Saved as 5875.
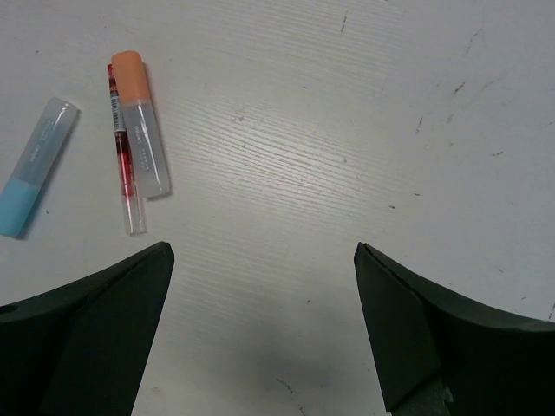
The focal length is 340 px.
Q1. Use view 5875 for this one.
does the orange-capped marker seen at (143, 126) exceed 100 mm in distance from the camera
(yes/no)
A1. yes

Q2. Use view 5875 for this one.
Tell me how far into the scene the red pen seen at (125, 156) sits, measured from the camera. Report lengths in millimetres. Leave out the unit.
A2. 273

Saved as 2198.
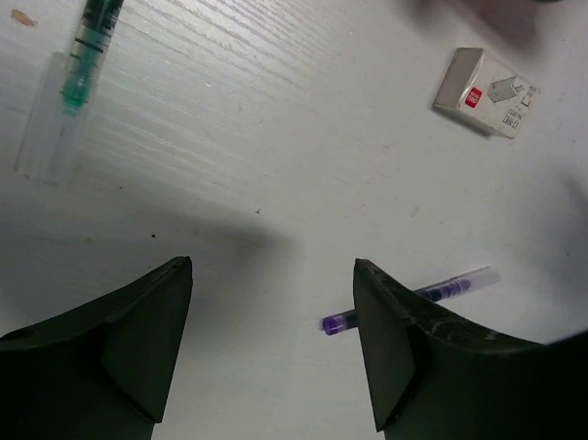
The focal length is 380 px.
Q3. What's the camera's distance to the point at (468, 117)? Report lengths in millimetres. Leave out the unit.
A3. 198

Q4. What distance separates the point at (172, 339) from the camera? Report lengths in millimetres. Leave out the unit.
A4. 124

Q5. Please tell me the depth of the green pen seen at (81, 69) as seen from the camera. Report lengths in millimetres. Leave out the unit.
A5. 126

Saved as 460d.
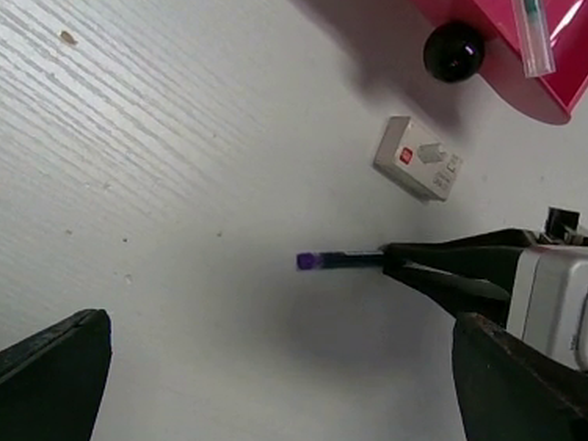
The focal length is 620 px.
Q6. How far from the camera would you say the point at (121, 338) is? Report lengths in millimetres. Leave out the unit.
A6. 281

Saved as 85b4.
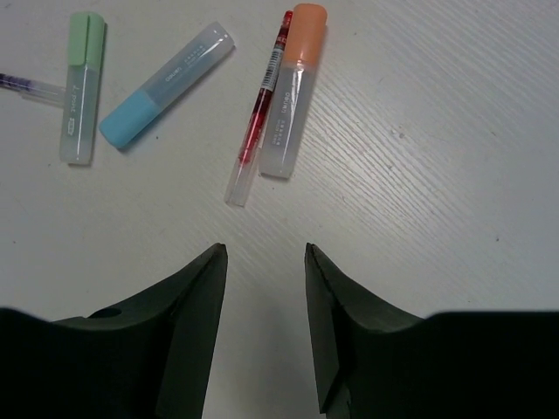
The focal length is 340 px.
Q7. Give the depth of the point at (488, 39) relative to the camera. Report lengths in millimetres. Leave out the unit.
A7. 223

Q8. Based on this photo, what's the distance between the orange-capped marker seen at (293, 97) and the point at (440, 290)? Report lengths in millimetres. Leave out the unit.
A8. 161

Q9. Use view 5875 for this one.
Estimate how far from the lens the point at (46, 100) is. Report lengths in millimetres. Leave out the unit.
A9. 286

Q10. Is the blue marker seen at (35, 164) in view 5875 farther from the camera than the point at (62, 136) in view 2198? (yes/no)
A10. yes

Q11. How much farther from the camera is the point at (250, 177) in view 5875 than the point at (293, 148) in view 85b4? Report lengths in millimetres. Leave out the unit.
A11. 38

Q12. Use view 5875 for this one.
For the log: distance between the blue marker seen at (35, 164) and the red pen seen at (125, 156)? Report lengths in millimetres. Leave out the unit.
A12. 70

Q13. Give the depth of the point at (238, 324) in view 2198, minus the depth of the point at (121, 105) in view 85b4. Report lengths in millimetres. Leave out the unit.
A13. -46

